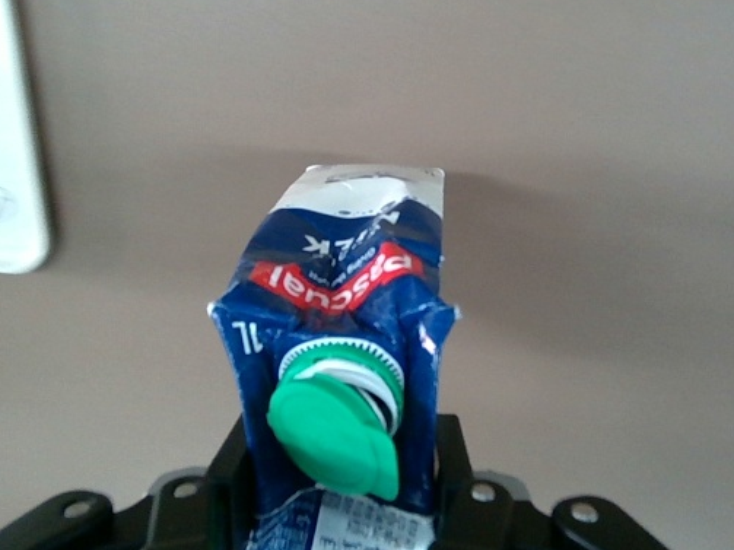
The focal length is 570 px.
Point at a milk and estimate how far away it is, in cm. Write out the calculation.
Position in the image: (345, 312)
Edge pixels: (235, 376), (438, 367)
Size in the image = √((438 − 235)² + (376 − 367)²) = 203 px
Physical size ≈ 4.8 cm
Depth = focal length × physical size / size in the image = 570 × 4.8 / 203 = 13.5 cm
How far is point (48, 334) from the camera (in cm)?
44.4
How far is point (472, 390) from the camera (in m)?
0.432
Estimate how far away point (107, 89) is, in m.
0.372
